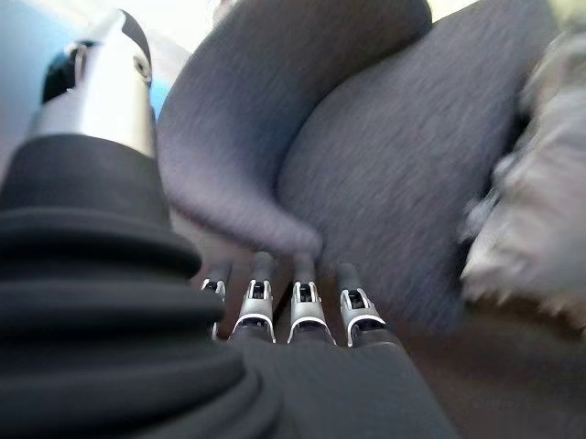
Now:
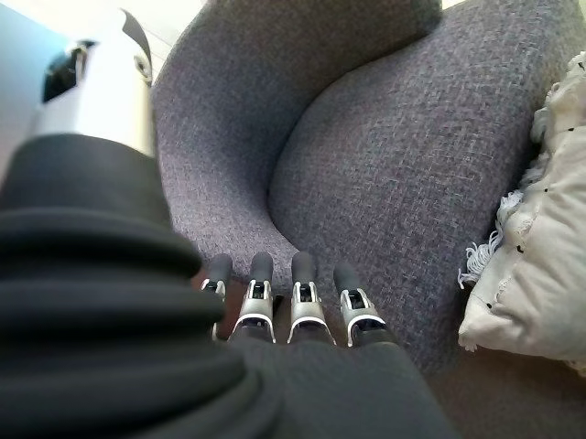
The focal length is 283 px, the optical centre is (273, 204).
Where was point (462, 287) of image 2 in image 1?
[461, 245]
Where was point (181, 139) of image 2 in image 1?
[194, 135]
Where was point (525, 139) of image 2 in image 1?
[512, 113]
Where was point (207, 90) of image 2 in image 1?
[220, 92]
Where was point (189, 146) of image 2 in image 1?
[200, 142]
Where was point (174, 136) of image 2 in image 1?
[187, 133]
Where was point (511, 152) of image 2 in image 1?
[500, 123]
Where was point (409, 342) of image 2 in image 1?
[416, 292]
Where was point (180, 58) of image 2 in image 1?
[197, 63]
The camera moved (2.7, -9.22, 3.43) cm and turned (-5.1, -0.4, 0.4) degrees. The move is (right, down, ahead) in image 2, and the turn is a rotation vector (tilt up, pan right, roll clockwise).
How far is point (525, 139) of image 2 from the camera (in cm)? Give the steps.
Match in image 1: (512, 113)
Lens distortion: too large to triangulate
Estimated depth ≈ 39.0 cm
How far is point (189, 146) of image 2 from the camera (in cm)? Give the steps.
Match in image 1: (200, 142)
Lens distortion: small
With the camera's turn undone = (200, 142) rotated by (5.1, 0.4, -0.4) degrees = (200, 116)
Disparity in y = 116 − 146 = -30 px
Pixels from centre = 116 − 204 = -88 px
Depth = (focal length × move down − pixels from centre × move ahead) / disparity = (283 × (-9.22) − (-88) × 3.43) / (-30) = (-2609.26 − (-301.84)) / (-30) = -2307.42 / (-30) = 76.9 cm
